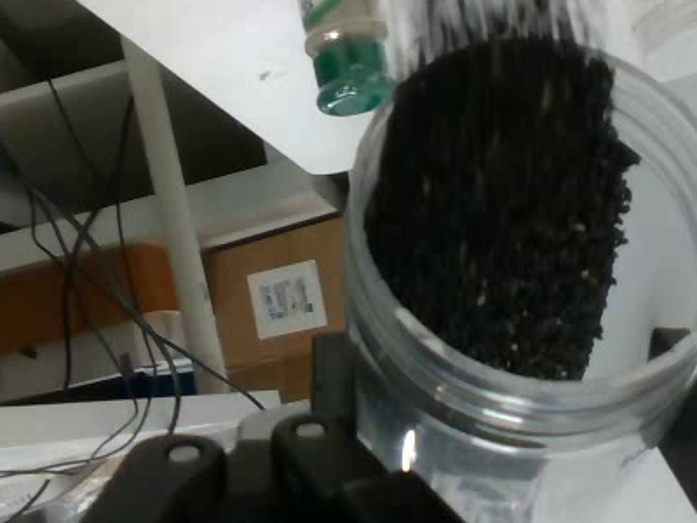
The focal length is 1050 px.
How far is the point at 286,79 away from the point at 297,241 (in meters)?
0.768

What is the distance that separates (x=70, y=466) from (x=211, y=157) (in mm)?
690

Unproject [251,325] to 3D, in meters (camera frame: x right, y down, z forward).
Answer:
(-0.134, 0.089, 1.463)

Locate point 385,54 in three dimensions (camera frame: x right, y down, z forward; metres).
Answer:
(0.017, -0.092, 0.469)

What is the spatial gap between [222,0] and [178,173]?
78.1cm

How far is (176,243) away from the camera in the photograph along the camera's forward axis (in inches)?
51.38

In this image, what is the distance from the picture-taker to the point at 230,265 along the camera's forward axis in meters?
1.486

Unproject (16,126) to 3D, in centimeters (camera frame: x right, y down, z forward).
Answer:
(-48.0, -19.6, 153.0)

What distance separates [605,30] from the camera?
75.7cm

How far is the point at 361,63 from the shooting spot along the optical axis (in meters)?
0.458

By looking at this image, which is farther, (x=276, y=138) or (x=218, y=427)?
(x=218, y=427)

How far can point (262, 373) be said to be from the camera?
4.764 ft

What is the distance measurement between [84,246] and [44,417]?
0.541 meters

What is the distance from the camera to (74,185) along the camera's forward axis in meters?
1.796

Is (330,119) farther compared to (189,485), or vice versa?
(330,119)

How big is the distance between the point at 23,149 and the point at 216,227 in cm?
40.1

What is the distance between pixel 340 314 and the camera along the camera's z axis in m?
1.432

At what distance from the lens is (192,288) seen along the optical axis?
1283 millimetres

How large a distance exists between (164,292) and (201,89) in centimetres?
73.4

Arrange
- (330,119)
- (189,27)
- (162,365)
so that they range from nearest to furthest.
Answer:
(189,27) < (330,119) < (162,365)

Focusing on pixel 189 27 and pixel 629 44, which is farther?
pixel 629 44

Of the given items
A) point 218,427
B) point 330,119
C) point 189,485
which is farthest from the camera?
point 218,427

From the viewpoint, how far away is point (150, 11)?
567 millimetres
